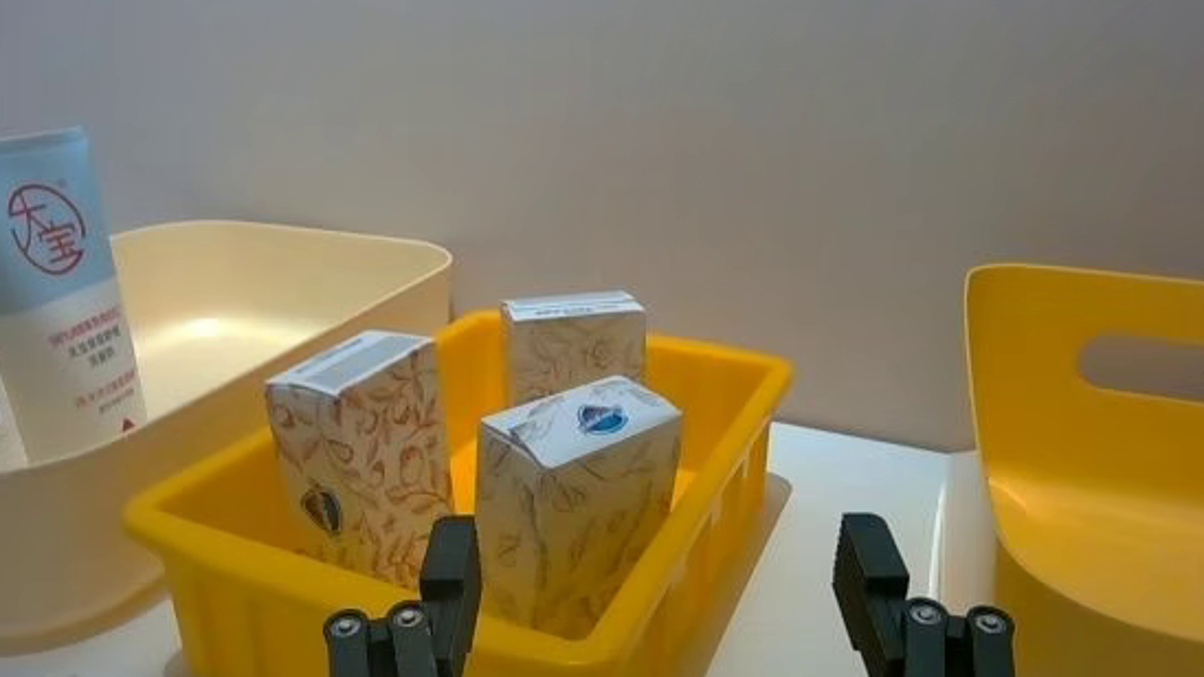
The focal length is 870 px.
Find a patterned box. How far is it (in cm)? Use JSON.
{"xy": [357, 414], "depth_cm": 30.8}
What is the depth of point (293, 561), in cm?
26.3
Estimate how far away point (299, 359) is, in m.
0.407
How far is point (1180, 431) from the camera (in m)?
0.419
